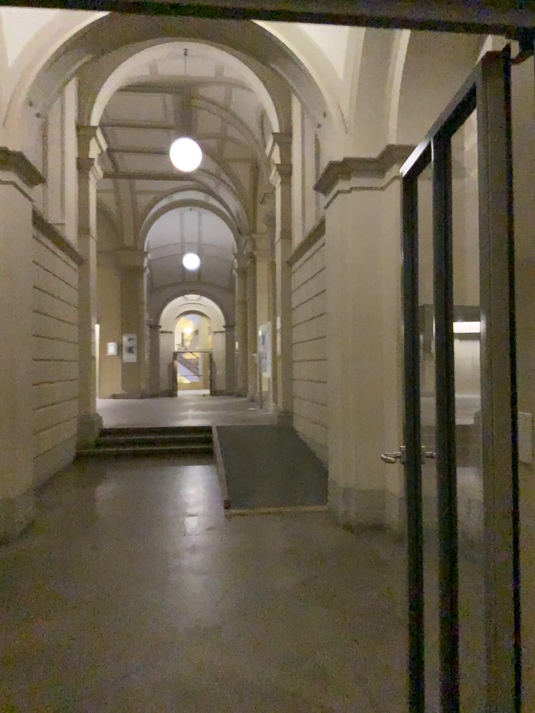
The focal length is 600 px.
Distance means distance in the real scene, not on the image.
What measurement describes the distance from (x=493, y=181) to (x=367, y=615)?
2574 mm

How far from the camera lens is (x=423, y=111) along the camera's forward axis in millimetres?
4637

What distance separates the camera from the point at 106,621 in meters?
3.17

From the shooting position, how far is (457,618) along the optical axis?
172cm

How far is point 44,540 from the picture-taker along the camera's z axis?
182 inches

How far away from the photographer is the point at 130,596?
3512 millimetres

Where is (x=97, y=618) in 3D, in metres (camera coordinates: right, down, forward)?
(-0.91, 1.45, 3.21)

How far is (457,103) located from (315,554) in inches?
134

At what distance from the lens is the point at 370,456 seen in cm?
484

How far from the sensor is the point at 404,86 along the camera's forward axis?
15.5ft

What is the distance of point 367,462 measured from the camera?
16.0 ft

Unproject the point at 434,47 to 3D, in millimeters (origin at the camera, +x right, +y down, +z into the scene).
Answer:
(1313, -2351, 4641)

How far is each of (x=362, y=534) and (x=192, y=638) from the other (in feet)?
6.81

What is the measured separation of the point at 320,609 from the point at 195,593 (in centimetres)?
77

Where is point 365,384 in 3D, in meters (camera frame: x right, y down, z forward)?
(0.81, 0.29, 4.89)

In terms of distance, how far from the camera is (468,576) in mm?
1640
